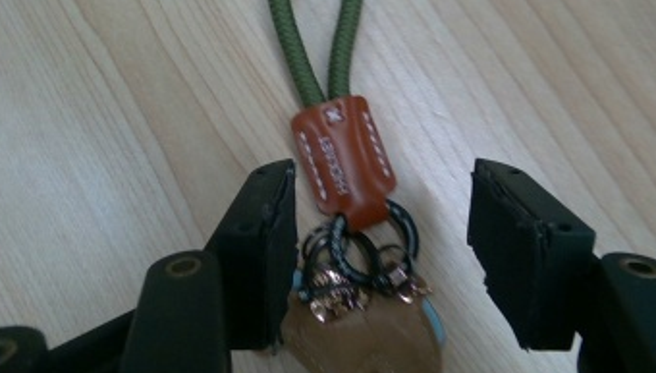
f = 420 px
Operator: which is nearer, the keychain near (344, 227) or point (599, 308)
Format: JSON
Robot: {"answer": "point (599, 308)"}
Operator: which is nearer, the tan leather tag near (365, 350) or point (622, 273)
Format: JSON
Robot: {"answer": "point (622, 273)"}
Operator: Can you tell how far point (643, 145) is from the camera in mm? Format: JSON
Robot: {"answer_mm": 132}
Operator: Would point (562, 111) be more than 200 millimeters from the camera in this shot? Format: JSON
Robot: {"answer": false}
